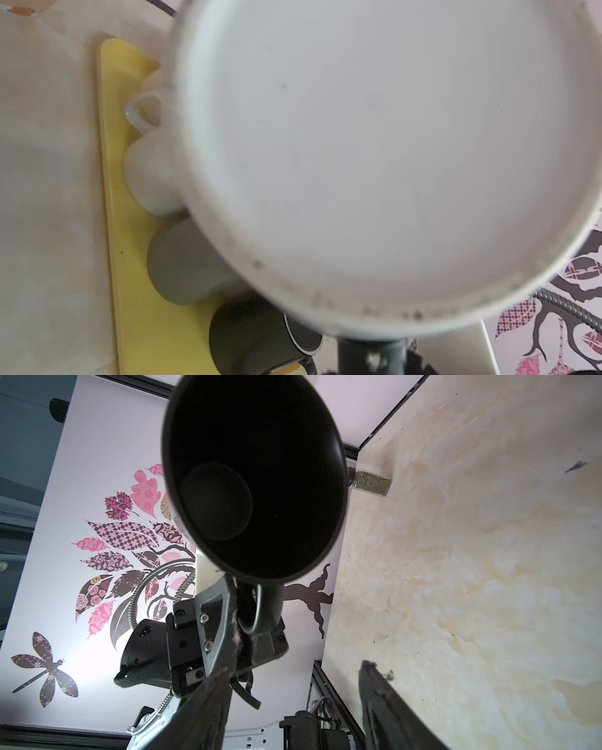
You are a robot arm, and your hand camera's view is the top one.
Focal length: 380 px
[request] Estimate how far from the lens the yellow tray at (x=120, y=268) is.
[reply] It's about 15.0in away.
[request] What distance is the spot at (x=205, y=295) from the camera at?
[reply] Maybe 16.1in.
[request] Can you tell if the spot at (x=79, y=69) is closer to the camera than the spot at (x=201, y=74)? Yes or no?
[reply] No.
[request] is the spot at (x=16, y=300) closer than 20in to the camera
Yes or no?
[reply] Yes.
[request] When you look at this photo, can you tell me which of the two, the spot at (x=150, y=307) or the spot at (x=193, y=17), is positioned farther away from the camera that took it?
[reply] The spot at (x=150, y=307), it's more distant.
